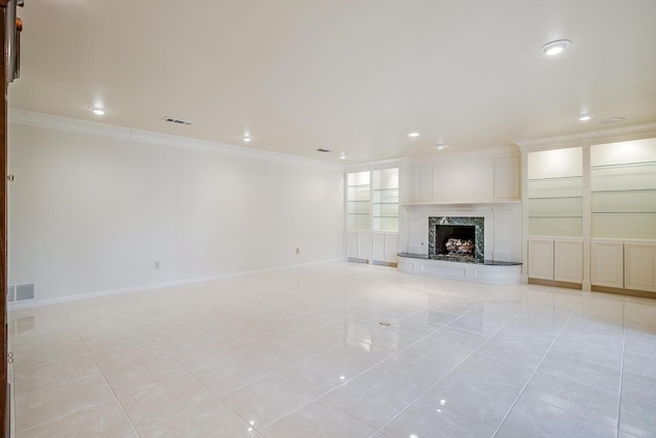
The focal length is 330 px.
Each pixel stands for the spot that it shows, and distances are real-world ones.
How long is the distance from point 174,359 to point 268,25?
8.81ft

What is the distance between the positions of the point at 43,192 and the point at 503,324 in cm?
589

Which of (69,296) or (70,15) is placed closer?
(70,15)

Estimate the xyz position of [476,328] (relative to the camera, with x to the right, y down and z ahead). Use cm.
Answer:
(157, 116, 346)

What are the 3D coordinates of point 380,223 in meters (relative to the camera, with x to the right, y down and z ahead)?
(1.28, 0.10, 7.97)

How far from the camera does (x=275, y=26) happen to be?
2.26 meters

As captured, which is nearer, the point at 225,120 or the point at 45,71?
the point at 45,71

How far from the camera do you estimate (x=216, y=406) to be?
207 cm

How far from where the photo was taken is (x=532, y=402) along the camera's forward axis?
2.12 metres

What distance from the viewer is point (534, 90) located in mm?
3315

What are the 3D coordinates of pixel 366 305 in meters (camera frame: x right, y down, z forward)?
(0.51, 1.14, 4.31)

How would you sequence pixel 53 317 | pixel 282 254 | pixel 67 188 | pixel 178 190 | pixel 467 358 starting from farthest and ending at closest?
pixel 282 254
pixel 178 190
pixel 67 188
pixel 53 317
pixel 467 358

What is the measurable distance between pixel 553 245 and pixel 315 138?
4390 mm

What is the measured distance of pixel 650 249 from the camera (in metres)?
4.70

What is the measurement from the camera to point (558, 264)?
5446 millimetres

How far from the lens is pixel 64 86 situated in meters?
3.32

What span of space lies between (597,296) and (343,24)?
17.4 feet

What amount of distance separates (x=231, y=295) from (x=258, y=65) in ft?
10.6

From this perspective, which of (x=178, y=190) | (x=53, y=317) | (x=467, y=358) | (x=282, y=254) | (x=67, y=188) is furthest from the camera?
(x=282, y=254)

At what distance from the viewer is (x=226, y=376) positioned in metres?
2.45

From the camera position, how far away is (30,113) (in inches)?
164

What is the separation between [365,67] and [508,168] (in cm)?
450

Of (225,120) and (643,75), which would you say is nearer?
(643,75)
